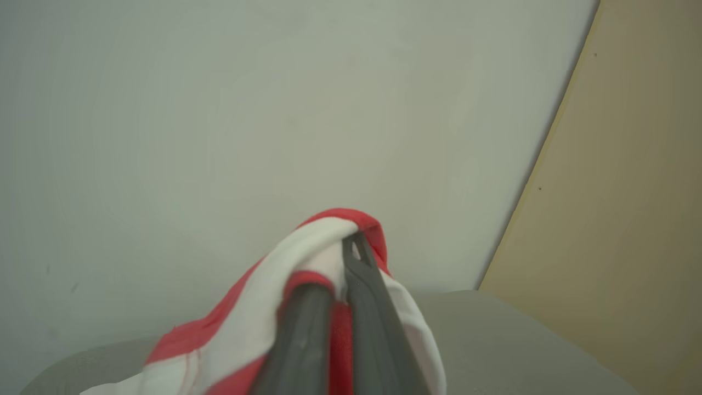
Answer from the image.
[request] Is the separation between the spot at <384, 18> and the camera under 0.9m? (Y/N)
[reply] Y
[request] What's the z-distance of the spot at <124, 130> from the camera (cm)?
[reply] 36.4
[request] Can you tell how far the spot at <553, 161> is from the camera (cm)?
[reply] 66.7
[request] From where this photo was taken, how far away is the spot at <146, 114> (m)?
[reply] 0.370
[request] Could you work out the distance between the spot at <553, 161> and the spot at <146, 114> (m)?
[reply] 0.859
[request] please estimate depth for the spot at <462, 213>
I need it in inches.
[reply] 30.5
